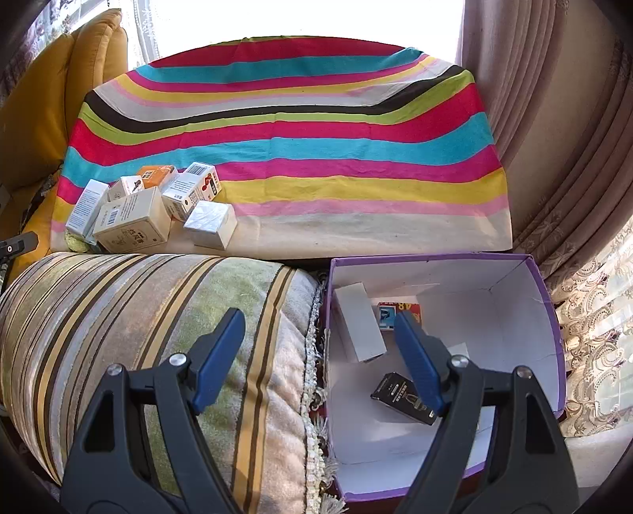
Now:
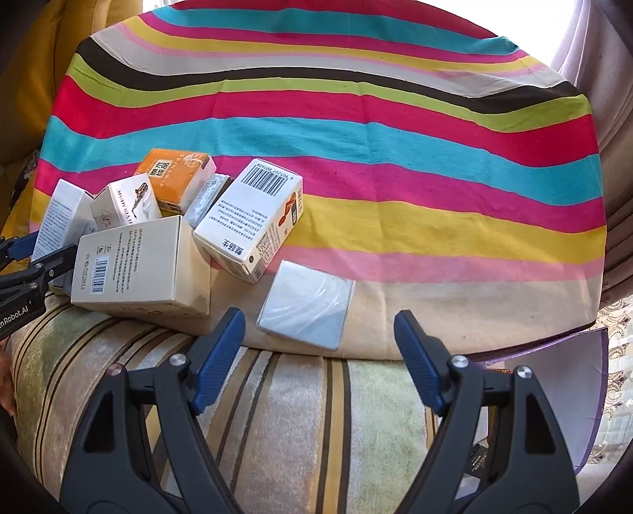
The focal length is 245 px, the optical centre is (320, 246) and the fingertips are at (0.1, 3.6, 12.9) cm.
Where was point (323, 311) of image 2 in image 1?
[210, 219]
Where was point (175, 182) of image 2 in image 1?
[155, 180]
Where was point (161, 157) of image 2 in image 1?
[148, 169]
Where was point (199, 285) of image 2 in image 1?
[163, 223]
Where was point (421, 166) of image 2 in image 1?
[302, 156]
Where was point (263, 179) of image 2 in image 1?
[196, 169]
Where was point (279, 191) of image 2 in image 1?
[202, 173]
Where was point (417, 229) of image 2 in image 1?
[286, 189]
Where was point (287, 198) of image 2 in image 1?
[205, 175]
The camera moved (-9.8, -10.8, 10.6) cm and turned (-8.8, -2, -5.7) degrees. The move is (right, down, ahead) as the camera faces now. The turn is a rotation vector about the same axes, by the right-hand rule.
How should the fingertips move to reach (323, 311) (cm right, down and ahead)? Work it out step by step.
Same point in image 1: (210, 219)
Lens distortion: small
With the camera's turn undone = (210, 219) rotated by (8.8, 2, 5.7) degrees = (222, 170)
Disparity in y = 170 - 311 = -141 px
Pixels from centre = 170 - 246 = -76 px
Depth = (focal length * move down - pixels from centre * move ahead) / disparity = (245 * (-10.8) - (-76) * 10.6) / (-141) = (-2646 - (-805.6)) / (-141) = -1840.4 / (-141) = 13.1 cm
Right of the camera: about 0.2 cm
Down from the camera: about 3.6 cm
Offset = (right, down, depth) - fingertips = (0.2, 3.6, 13.1) - (0.1, 3.6, 12.9) = (0.1, 0.0, 0.2) cm
Would closing now pinch that exact spot? yes
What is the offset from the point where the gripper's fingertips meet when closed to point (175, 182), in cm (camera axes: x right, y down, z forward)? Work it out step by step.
Same point in image 1: (155, 180)
Lens distortion: too large to triangulate
Estimated depth: about 15.8 cm
Right of the camera: about -11.0 cm
Down from the camera: about -4.8 cm
Offset = (right, down, depth) - fingertips = (-11.0, -4.8, 15.8) - (0.1, 3.6, 12.9) = (-11.1, -8.4, 2.9) cm
Would closing now pinch that exact spot? no
